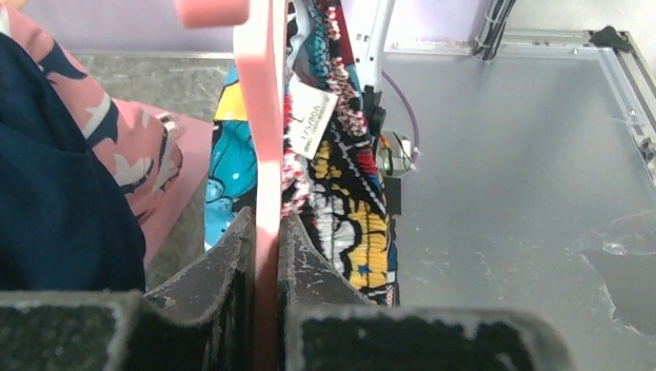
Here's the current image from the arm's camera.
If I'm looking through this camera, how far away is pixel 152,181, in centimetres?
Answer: 58.7
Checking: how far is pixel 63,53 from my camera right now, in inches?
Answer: 15.4
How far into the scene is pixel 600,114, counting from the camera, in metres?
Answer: 0.803
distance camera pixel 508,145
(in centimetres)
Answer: 75.8
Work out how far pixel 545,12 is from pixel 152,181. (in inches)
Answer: 34.2
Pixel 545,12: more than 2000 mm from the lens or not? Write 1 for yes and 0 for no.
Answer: 0
